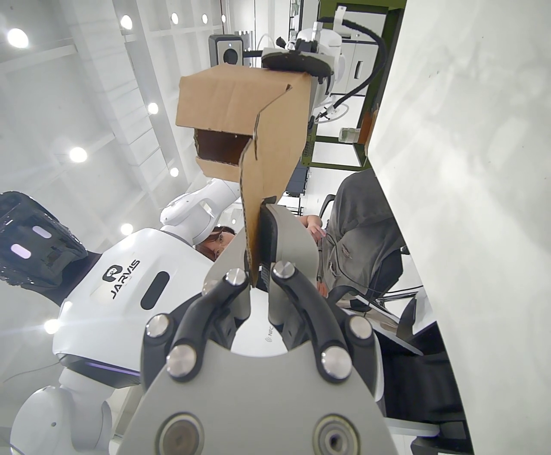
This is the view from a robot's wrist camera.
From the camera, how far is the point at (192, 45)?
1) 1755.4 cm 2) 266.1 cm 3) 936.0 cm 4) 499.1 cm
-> 4) 499.1 cm
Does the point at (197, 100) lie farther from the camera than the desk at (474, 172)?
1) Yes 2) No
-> 2) No
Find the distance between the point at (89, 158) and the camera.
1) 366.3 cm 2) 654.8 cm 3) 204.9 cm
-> 1) 366.3 cm
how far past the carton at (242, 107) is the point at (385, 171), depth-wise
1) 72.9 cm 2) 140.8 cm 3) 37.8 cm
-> 3) 37.8 cm
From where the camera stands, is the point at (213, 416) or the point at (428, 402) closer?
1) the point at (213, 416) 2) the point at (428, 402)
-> 1) the point at (213, 416)
